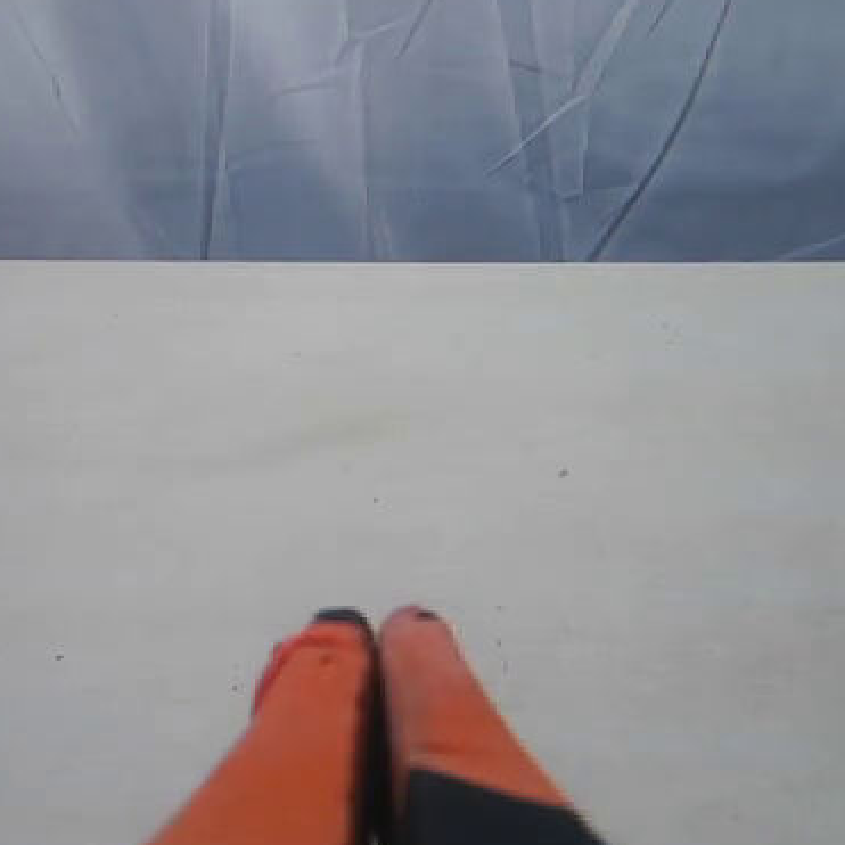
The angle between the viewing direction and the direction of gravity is 58°.
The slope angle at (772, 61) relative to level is 89°.
